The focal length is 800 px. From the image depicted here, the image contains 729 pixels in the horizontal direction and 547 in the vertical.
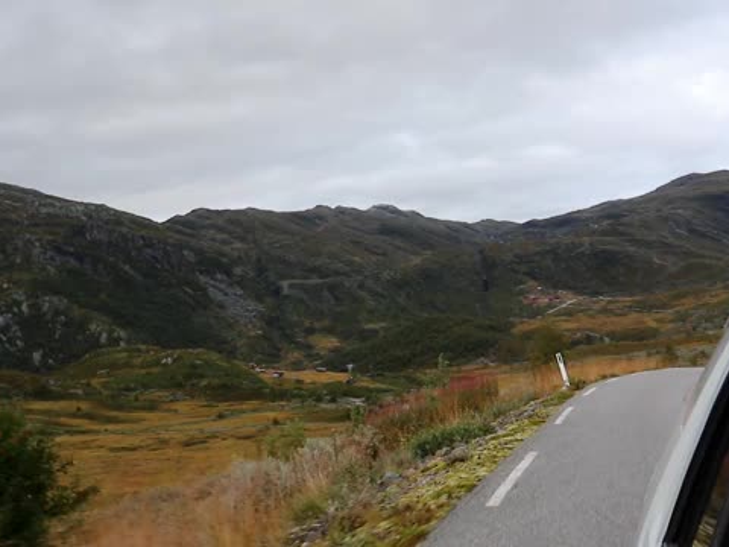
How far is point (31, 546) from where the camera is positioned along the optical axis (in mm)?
10725

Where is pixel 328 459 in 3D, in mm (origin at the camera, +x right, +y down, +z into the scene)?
(-501, 2603, 11176)

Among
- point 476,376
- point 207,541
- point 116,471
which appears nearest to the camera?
point 207,541

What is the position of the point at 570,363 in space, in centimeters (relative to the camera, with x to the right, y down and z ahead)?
(779, 343, 3073)

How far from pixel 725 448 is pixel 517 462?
25.2ft

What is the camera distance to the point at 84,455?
5153 cm

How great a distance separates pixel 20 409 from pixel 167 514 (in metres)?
2.83

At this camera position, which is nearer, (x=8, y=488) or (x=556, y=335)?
(x=8, y=488)

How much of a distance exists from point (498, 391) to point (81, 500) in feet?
32.1

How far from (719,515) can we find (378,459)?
10.3 meters

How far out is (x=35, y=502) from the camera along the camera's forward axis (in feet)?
36.4

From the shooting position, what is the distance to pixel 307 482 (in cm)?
972

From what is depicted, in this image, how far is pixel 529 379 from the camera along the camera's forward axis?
23509 millimetres

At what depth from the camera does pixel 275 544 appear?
24.6 feet

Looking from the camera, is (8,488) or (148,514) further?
(148,514)

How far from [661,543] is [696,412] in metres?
0.30

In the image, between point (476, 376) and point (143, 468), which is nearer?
point (476, 376)

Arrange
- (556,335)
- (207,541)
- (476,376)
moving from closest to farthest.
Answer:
(207,541) → (476,376) → (556,335)

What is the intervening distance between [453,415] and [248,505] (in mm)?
6985

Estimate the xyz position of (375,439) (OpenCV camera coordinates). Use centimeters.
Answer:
(18, 271, 1305)

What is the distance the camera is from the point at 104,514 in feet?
60.5

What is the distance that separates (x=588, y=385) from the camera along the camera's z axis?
20531 millimetres

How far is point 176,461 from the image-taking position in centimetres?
4521
